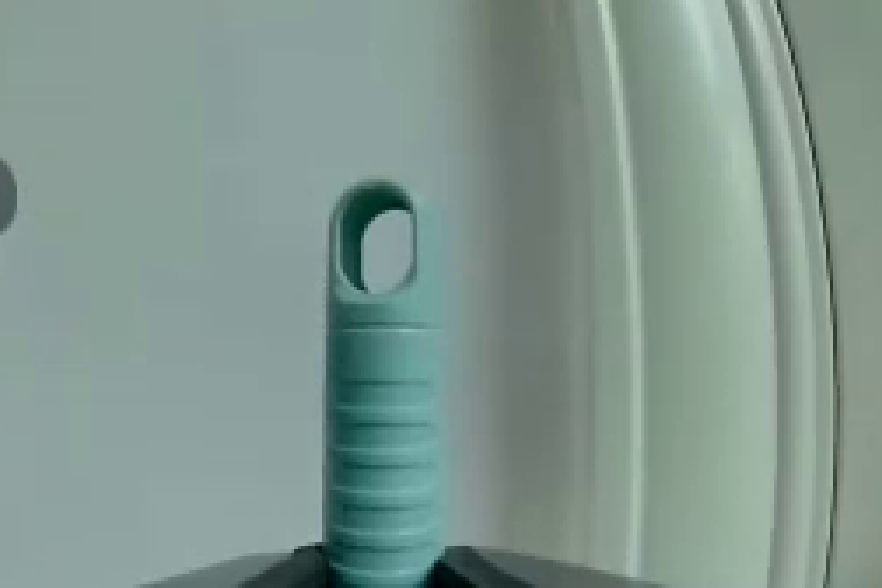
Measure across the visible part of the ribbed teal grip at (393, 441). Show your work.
Real size: about 2.2 cm
Edges: (327, 441), (442, 441)
Size in pixels = 442 - 327 = 115 px
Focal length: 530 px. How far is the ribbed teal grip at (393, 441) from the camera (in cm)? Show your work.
Distance from the camera = focal length * real size / size in pixels = 530 * 2.2 / 115 = 10.1 cm
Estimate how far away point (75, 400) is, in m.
0.399
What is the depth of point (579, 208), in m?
0.244
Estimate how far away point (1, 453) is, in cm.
45.3
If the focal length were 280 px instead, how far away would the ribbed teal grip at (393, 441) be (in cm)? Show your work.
Distance from the camera = focal length * real size / size in pixels = 280 * 2.2 / 115 = 5.4 cm
